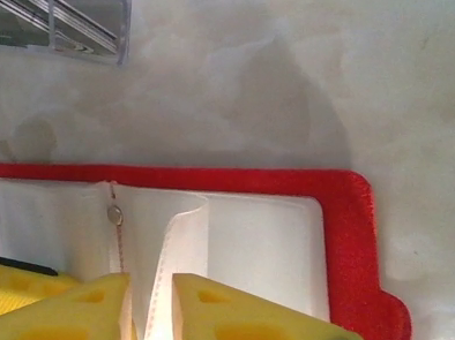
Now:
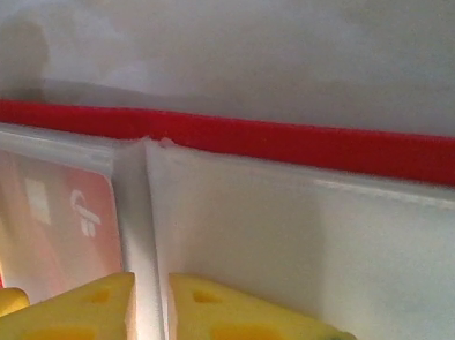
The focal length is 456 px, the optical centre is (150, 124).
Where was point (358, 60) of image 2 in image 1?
[231, 137]
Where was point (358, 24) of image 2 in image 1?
[228, 119]
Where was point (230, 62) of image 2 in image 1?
[168, 142]
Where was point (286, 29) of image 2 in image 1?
[196, 122]
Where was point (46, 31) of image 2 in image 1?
[55, 128]
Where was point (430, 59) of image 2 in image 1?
[261, 135]
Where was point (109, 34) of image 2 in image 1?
[97, 128]
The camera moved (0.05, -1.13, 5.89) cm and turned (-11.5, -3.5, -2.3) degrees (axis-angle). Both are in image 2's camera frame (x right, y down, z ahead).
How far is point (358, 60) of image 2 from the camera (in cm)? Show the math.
Same point in image 1: (231, 137)
Lens distortion: small
Without the rotation = (231, 137) rotated by (11.5, 3.5, 2.3) degrees = (263, 48)
Disparity in x = 263 - 358 = -95 px
Pixels from centre = 263 - 150 = 113 px
Depth = (focal length × move right - pixels from centre × move ahead) / disparity = (456 × 0.05 - 113 × 5.89) / (-95) = (22.8 - 665.57) / (-95) = -642.77 / (-95) = 6.8 cm
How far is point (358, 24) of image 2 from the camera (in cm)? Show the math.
Same point in image 1: (228, 119)
Lens distortion: small
Without the rotation = (228, 119) rotated by (11.5, 3.5, 2.3) degrees = (261, 29)
Disparity in x = 261 - 358 = -97 px
Pixels from centre = 261 - 150 = 111 px
Depth = (focal length × move right - pixels from centre × move ahead) / disparity = (456 × 0.05 - 111 × 5.89) / (-97) = (22.8 - 653.79) / (-97) = -630.99 / (-97) = 6.5 cm
